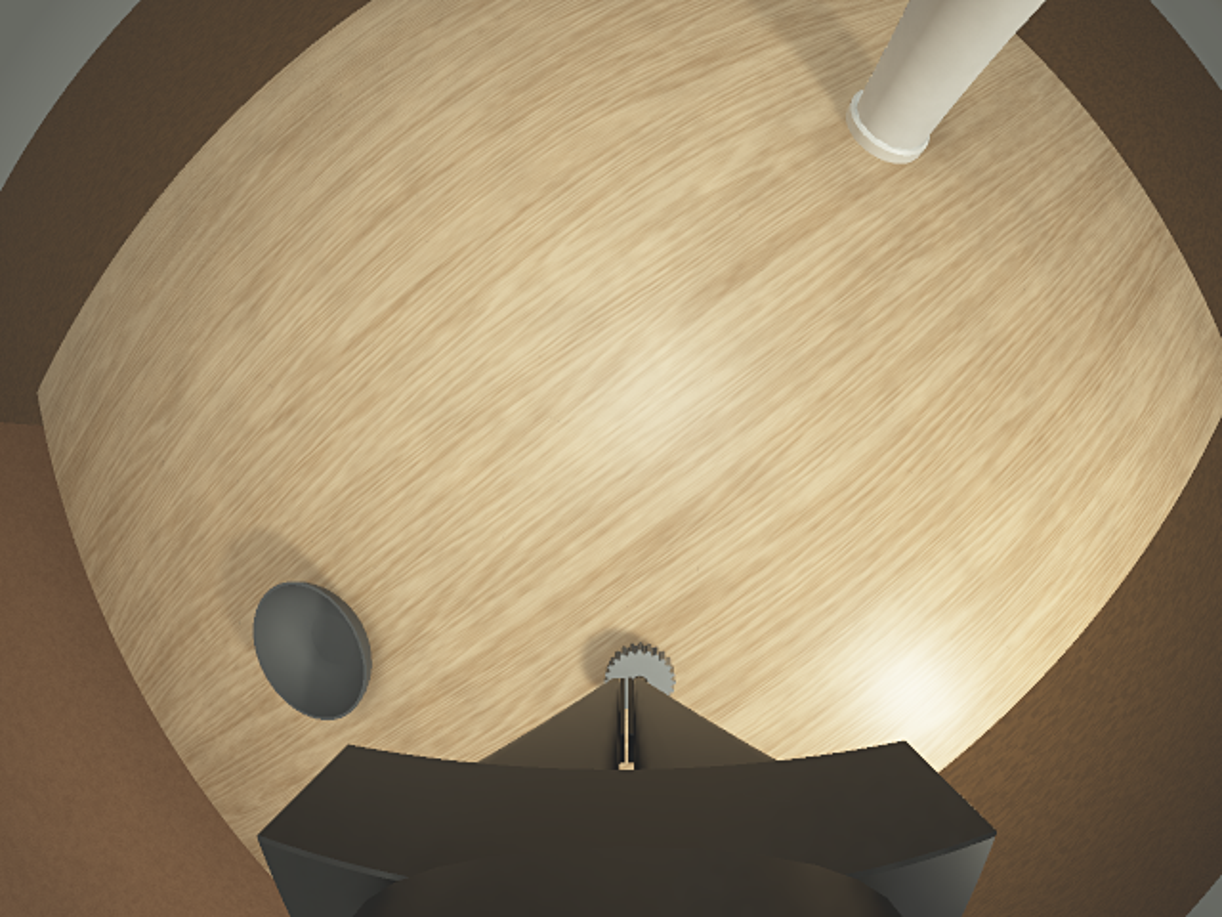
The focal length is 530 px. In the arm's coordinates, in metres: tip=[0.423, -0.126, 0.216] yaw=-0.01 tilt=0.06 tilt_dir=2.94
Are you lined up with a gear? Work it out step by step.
Gear: at (642, 665)
Going straight down, the gripper lands at: (645, 546)
Offset right in the image ≈ -0.002 m
Offset up in the image ≈ -0.098 m
Image right, in the arm's axes = (cos(yaw), sin(yaw)) = (cos(-0.01), sin(-0.01)) = (1.000, -0.010)
Image up, in the arm's axes = (-sin(yaw), cos(yaw)) = (0.010, 1.000)
Move = offset right * image right + offset up * image up = -0.002 * (1.000, -0.010) + (-0.098) * (0.010, 1.000) = (-0.003, -0.098) m
Goal = tip + move = (0.423, -0.126) + (-0.003, -0.098) = (0.420, -0.224) m
Distance to move = sqrt((-0.003)^2 + (-0.098)^2) = 0.098 m
Lined up (within 0.02 m)? 0.098 >= 0.02, so no
